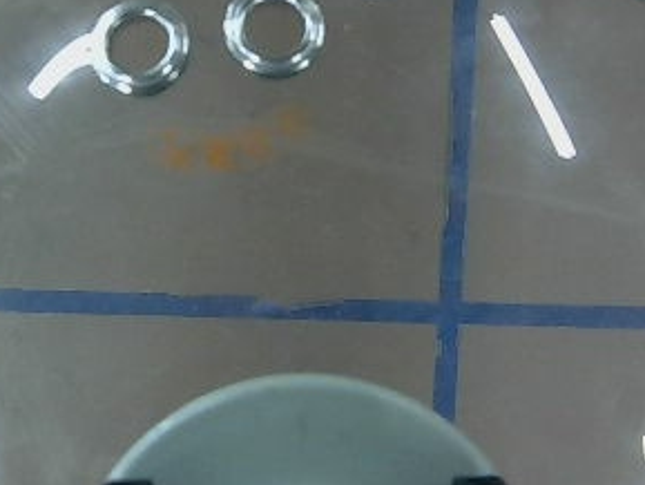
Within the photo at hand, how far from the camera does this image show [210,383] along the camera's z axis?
1.405 ft

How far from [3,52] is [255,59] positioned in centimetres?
6.8

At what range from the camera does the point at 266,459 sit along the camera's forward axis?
0.491 feet

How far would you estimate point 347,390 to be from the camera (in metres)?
0.155

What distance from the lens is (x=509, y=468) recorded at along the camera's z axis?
455mm

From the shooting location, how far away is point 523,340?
453 millimetres

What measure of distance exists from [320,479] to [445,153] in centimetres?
28.3

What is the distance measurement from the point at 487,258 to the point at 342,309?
65mm

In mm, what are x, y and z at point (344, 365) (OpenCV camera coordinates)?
(9, 52, 452)

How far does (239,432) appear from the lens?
0.497 feet

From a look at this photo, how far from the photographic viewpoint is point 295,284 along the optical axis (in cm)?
43.4

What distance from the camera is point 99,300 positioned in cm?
42.5

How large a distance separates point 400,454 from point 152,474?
0.035 meters

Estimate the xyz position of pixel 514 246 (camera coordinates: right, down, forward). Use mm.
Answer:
(80, 1, 446)

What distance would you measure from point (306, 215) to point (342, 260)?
0.082ft

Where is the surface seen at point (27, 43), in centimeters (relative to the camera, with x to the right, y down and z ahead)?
(-5.9, -4.0, 20.1)

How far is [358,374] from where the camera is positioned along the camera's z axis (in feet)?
1.487
